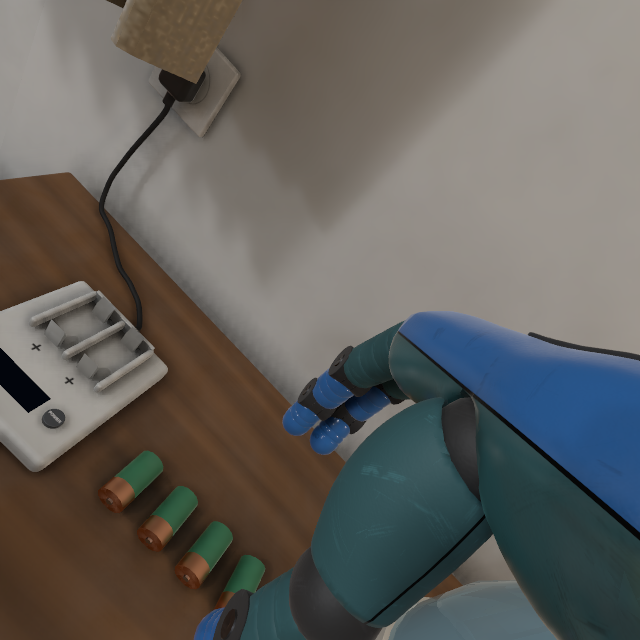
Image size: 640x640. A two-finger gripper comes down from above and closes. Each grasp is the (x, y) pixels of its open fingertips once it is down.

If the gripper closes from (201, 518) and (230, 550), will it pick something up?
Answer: Yes

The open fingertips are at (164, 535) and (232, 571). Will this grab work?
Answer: No

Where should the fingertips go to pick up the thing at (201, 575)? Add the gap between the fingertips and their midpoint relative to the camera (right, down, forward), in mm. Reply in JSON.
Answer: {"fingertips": [[181, 535], [218, 575]], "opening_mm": 48, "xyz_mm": [-105, 207, 368]}

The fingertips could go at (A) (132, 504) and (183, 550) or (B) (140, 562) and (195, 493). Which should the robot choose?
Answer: B

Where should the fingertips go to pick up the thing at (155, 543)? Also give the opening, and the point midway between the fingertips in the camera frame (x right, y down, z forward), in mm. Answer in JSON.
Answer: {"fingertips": [[146, 499], [183, 539]], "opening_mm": 48, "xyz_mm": [-135, 174, 366]}

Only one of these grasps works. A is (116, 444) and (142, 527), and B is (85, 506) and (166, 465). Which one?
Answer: B

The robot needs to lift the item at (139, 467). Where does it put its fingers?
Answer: [[109, 463], [147, 503]]

